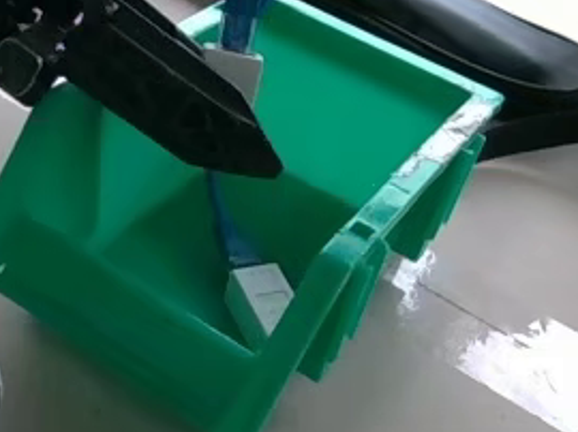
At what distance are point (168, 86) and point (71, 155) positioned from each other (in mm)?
60

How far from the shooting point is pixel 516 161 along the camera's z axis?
46.8 centimetres

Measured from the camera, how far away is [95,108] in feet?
0.959

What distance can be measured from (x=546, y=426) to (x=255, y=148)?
0.157 metres

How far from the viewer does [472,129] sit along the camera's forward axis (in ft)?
1.040

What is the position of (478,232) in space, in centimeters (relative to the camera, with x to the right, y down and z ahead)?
(8.9, 0.8, 40.9)

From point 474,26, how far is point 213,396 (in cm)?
34.2

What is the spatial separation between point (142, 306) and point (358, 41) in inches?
6.49

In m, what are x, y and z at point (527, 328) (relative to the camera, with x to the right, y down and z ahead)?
(0.100, 0.048, 0.361)

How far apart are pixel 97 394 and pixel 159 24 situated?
0.124 metres

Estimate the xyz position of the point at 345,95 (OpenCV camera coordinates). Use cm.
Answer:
(2.4, -5.2, 37.5)

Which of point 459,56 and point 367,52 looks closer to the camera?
point 367,52

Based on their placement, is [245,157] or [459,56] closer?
[245,157]

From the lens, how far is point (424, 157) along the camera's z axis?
29.3 cm

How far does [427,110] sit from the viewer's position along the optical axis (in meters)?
0.368

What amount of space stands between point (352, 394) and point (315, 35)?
155 millimetres

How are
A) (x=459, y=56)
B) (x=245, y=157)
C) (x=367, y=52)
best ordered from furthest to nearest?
1. (x=459, y=56)
2. (x=367, y=52)
3. (x=245, y=157)

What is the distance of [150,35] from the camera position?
0.812ft

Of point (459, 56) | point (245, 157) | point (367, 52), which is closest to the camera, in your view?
point (245, 157)

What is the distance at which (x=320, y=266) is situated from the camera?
0.799ft

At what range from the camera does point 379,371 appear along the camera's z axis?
0.324m

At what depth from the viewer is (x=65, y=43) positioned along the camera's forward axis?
24.1 centimetres
